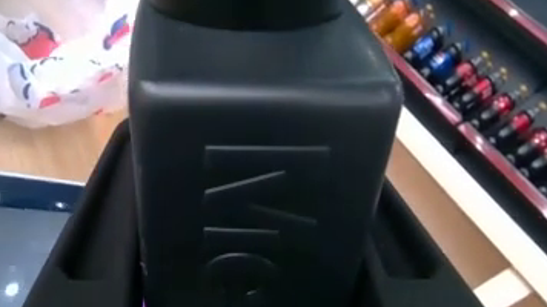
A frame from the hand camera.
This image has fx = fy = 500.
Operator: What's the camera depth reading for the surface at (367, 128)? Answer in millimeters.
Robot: 68 millimeters
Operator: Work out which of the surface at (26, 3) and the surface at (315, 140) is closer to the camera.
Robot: the surface at (315, 140)
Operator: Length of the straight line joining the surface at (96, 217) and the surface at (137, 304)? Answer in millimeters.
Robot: 20 millimeters
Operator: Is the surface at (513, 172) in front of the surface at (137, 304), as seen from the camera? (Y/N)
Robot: N
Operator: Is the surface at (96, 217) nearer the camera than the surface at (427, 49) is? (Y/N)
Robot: Y
